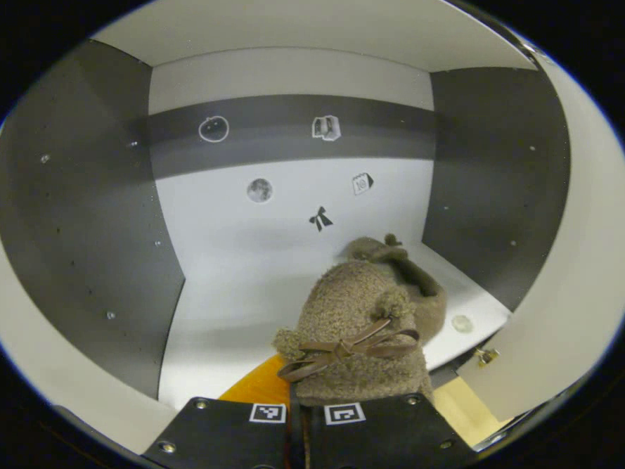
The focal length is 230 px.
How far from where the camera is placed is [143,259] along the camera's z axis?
232 mm

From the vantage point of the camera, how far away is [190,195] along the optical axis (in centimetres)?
29.7

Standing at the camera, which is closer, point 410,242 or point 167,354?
point 167,354

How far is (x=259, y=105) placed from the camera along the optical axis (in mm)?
261

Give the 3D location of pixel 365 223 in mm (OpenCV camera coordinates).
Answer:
(97, -22, 403)

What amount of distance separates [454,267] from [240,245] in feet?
1.31

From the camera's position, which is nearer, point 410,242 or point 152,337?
point 152,337

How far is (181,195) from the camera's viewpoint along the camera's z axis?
292mm

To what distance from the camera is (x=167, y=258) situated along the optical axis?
11.95 inches

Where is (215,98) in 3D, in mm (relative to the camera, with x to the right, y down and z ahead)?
(-132, -218, 237)

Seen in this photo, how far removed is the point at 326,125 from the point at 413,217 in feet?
0.88

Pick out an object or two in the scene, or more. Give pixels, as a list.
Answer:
- shoe cabinet (81, 214)
- fuzzy brown shoe (351, 326)

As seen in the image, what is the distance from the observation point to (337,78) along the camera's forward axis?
0.26m

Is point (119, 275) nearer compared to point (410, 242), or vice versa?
point (119, 275)

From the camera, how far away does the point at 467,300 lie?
29.2cm

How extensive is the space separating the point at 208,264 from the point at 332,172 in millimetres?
273

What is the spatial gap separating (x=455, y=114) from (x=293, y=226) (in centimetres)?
37.4

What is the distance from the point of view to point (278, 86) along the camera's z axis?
253 mm
